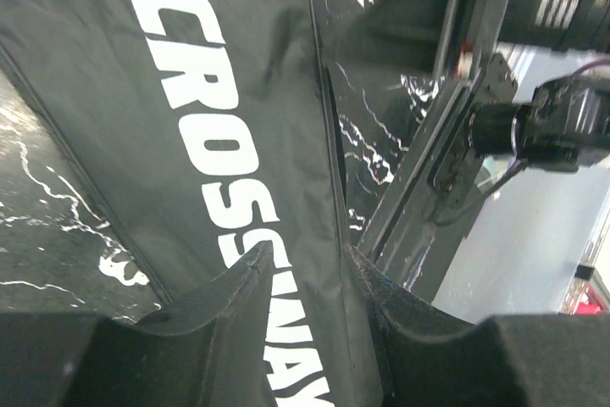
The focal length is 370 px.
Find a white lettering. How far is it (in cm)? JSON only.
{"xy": [206, 127], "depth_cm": 25.5}
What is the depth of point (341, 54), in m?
0.238
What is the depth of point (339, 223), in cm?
35.8
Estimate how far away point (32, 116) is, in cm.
21.6
